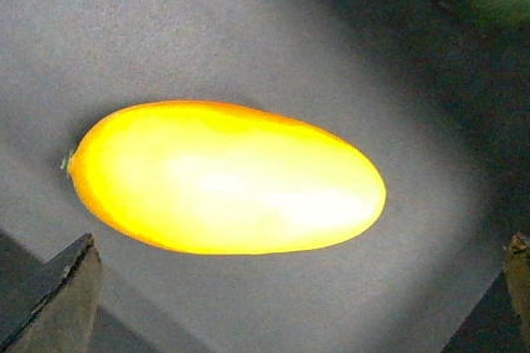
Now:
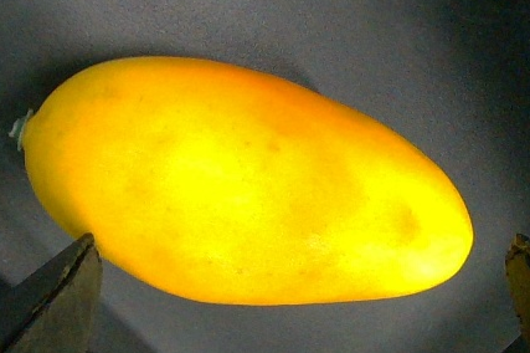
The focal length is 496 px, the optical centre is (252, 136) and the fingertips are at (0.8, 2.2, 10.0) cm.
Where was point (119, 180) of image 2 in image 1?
[135, 185]
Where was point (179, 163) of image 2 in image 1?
[172, 167]
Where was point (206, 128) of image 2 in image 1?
[182, 140]
